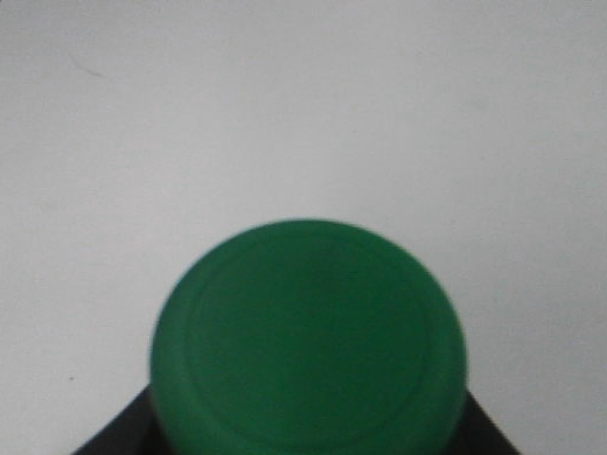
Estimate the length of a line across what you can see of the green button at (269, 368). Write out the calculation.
Actual size ≈ 4.0 cm
Endpoints: (151, 368), (465, 368)
Size in pixels = 465 − 151 = 314 px
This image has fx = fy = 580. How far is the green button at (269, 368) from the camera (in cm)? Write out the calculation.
Depth = focal length × actual size / size in pixels = 580 × 4.0 / 314 = 7.4 cm
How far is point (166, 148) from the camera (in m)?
0.206
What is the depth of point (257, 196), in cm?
19.3
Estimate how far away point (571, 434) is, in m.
0.145
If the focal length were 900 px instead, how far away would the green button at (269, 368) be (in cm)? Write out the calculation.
Depth = focal length × actual size / size in pixels = 900 × 4.0 / 314 = 11.5 cm
